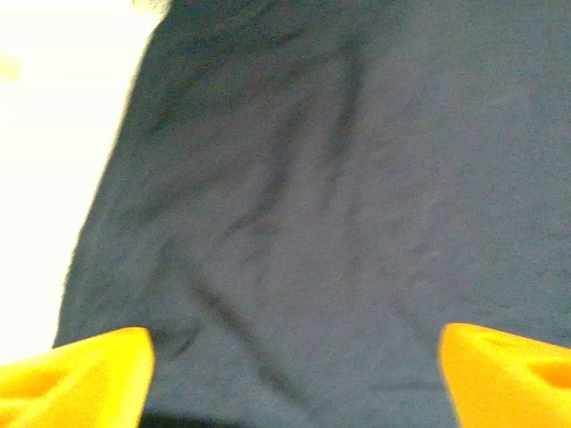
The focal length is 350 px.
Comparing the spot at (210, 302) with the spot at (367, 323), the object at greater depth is the spot at (367, 323).
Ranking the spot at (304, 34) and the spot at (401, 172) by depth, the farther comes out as the spot at (401, 172).
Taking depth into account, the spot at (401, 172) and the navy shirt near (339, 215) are 60 mm apart.
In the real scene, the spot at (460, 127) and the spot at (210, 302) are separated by 225 mm, point to point.
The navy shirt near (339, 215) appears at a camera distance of 228 mm.
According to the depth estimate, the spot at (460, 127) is 269 mm from the camera.
